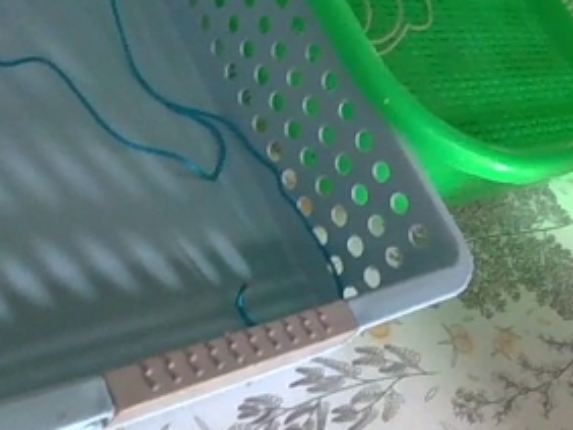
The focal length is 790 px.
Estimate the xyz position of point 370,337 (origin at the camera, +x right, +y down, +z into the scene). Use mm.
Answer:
(38, 55, 348)

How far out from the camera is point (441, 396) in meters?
0.347

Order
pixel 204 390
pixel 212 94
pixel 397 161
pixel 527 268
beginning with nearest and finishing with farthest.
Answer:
pixel 204 390 < pixel 397 161 < pixel 212 94 < pixel 527 268

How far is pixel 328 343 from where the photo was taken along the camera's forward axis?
0.238m

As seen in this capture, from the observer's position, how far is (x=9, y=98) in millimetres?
331

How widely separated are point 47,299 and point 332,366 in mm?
115

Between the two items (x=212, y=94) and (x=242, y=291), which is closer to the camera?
(x=242, y=291)

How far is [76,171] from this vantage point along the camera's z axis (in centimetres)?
32.5

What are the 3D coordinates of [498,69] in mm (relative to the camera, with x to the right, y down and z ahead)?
(142, -97, 519)

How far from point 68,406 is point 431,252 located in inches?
5.81

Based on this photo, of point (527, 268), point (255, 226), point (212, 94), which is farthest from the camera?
point (527, 268)

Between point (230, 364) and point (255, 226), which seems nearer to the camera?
point (230, 364)

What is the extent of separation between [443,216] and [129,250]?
0.122m

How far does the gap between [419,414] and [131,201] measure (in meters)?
0.150

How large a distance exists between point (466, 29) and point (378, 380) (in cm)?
28.5

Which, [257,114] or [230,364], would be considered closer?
[230,364]

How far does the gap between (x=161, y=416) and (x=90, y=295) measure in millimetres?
52

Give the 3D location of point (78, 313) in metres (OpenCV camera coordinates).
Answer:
(-0.073, 0.035, 0.292)

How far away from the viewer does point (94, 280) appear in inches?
11.91

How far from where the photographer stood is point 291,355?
22.8cm

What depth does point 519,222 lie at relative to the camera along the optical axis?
445mm

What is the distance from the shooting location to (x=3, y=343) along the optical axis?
0.275 metres

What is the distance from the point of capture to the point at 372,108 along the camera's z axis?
11.96 inches
